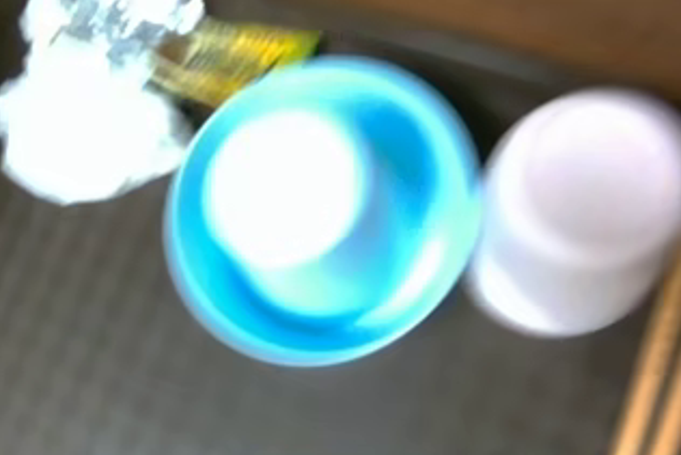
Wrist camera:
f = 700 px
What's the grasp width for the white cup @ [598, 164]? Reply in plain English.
The white cup @ [598, 164] is approximately 2.3 inches in width.
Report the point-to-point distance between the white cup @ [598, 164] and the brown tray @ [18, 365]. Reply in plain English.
Going straight from the white cup @ [598, 164] to the brown tray @ [18, 365] covers 10.6 inches.
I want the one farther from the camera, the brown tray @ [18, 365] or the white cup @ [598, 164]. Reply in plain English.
Comparing the brown tray @ [18, 365] with the white cup @ [598, 164], the object at greater depth is the brown tray.
